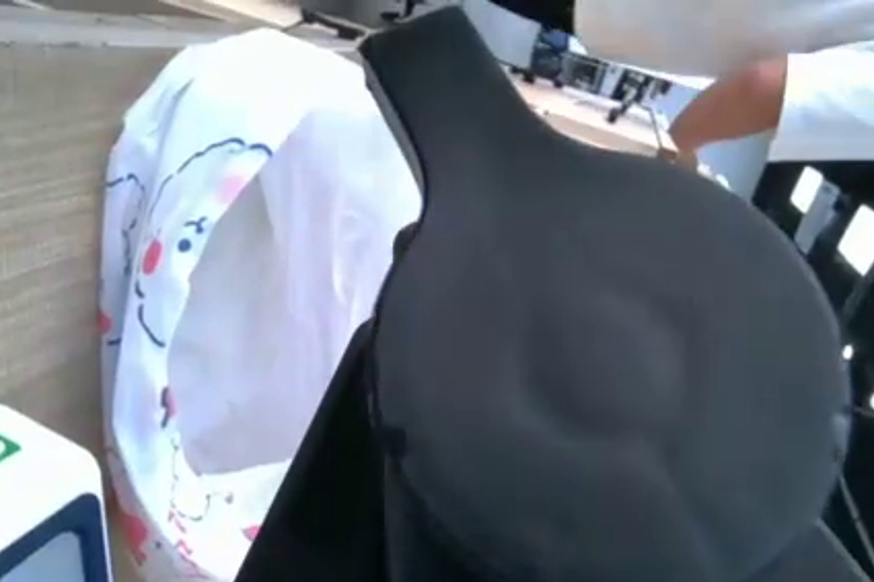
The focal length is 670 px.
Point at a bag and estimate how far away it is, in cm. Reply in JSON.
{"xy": [315, 173], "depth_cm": 38.9}
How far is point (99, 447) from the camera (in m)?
0.357
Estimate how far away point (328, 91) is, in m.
0.290
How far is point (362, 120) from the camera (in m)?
0.355
